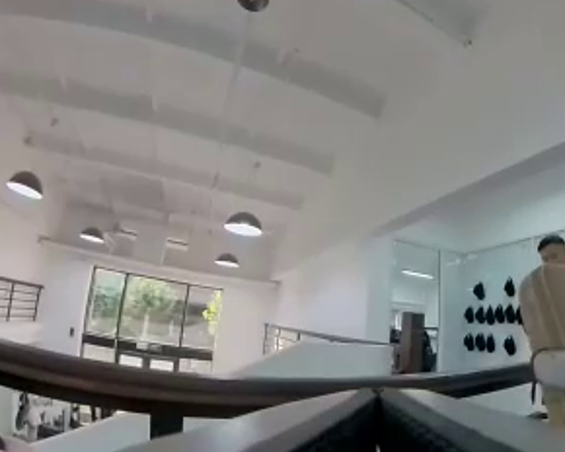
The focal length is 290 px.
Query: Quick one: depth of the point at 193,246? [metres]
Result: around 5.109 metres
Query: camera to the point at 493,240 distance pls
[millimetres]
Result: around 3139 millimetres
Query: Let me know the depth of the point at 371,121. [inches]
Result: around 111.8 inches
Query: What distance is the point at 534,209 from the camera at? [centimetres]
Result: around 255.4 centimetres
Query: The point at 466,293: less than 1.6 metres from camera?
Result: no
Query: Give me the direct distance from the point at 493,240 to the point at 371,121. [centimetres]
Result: around 224.1 centimetres
